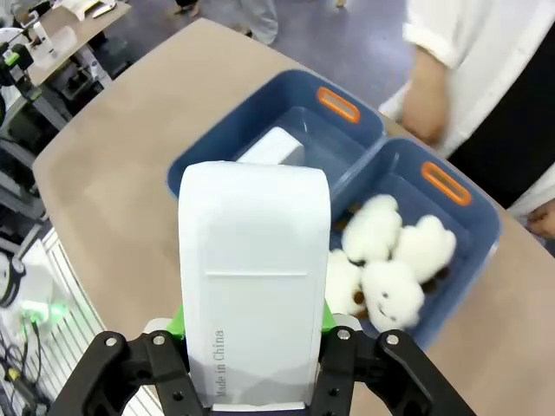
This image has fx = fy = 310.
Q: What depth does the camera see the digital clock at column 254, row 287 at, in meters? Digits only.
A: 0.095
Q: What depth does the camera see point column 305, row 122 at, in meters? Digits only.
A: 0.532
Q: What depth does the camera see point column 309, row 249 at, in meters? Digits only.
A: 0.095
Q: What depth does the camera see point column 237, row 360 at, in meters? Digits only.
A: 0.097
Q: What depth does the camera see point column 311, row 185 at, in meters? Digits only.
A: 0.098
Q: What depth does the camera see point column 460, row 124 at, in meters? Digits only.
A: 0.429
